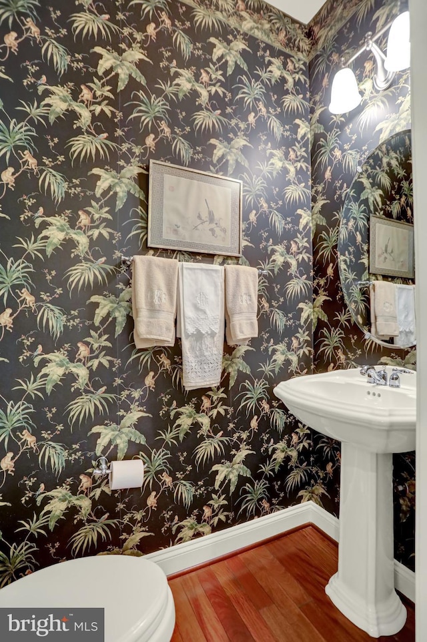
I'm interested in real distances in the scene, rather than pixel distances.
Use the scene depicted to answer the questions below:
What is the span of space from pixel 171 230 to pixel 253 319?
1.93 ft

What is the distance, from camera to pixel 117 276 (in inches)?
52.1

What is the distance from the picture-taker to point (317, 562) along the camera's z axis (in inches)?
58.0

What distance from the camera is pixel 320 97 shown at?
1.75 metres

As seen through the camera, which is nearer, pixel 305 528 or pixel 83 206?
pixel 83 206

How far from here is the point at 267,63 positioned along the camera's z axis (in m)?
1.69

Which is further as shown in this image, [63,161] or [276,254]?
[276,254]

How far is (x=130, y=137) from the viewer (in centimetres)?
134

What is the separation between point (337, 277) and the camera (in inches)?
65.0

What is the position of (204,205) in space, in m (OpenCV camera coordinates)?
(-0.04, -0.56, 1.47)

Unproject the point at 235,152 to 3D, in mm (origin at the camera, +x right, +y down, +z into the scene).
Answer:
(113, -881, 1575)

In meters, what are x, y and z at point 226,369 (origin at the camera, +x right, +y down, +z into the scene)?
(0.07, 0.25, 1.55)

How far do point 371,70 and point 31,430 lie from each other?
2.24m

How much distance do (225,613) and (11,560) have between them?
864mm

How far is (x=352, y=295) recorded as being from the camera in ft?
5.07

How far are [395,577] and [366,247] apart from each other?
1483mm

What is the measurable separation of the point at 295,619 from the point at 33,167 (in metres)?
2.07

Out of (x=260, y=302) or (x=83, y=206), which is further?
(x=260, y=302)

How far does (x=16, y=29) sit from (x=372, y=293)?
1.84 metres

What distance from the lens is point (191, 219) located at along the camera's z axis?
4.73ft

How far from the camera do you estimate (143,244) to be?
1.37 m
